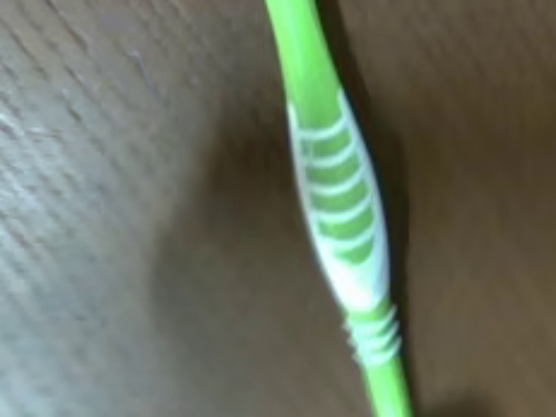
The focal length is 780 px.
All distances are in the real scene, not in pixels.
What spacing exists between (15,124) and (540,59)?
0.097 metres

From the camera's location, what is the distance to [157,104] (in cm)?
14.4

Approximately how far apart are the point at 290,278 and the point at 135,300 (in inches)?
1.18

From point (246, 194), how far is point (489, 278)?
50 millimetres

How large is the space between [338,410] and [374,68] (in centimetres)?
6.7

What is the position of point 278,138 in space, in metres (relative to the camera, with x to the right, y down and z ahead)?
(0.000, -0.013, 0.145)

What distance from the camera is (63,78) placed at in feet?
0.468

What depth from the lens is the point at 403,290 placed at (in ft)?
0.496

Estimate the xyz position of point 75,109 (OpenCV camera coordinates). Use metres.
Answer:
(-0.037, -0.018, 0.144)

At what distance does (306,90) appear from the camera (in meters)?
0.136

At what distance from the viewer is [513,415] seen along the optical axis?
0.514 feet

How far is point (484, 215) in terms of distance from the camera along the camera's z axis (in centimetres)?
14.9

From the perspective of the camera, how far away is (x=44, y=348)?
0.500 ft

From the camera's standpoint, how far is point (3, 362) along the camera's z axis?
153mm

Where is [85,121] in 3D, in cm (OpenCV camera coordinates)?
(-3.6, -1.6, 14.4)

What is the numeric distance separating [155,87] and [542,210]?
3.00 inches

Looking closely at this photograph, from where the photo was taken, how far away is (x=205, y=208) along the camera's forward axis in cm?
14.8

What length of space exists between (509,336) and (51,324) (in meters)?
0.089
